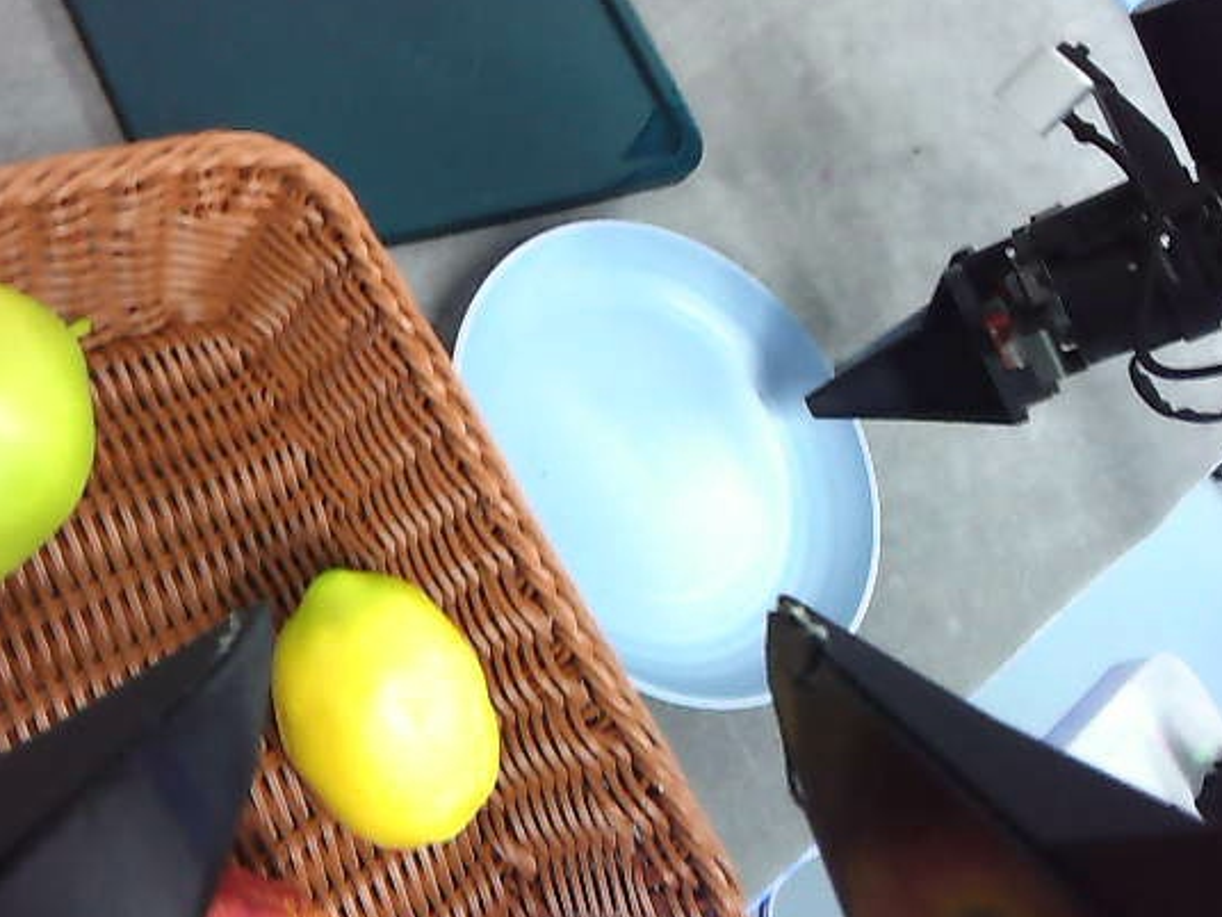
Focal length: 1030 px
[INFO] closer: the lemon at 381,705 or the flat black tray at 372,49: The lemon
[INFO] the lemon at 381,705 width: 7 centimetres
